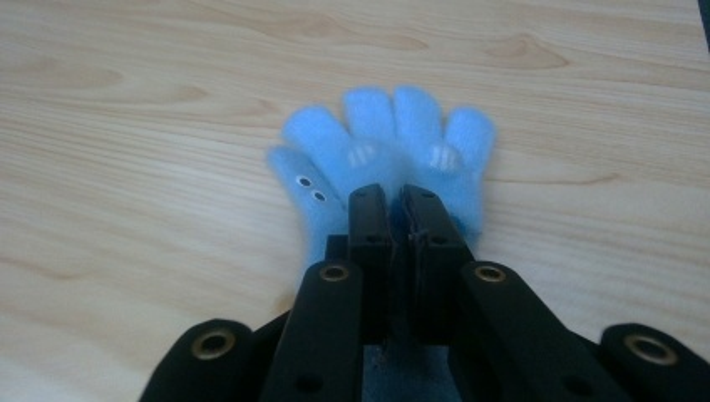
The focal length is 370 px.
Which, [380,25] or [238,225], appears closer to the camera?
[238,225]

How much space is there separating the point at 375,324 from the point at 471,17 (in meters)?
0.175

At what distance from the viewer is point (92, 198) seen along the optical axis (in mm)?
144

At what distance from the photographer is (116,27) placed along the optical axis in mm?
200

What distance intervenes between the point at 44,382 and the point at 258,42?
0.164m

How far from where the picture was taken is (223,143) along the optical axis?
0.509ft

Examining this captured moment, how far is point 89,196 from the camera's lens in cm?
14.5

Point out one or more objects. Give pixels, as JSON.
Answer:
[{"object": "blue glove", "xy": [385, 154]}]

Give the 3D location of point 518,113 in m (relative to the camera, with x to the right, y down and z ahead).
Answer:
(0.070, -0.038, 0.156)

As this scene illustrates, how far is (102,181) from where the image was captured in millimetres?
148

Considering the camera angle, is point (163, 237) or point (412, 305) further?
point (163, 237)

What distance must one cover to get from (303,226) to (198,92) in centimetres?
9.4

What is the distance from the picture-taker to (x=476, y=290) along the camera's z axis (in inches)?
2.64

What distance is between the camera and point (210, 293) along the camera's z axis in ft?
0.405

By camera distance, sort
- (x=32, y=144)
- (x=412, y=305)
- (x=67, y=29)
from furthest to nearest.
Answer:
(x=67, y=29) > (x=32, y=144) > (x=412, y=305)

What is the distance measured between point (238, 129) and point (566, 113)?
14.2 centimetres

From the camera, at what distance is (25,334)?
0.120 metres

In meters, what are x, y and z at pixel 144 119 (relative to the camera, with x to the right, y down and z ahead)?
(-0.095, -0.037, 0.164)
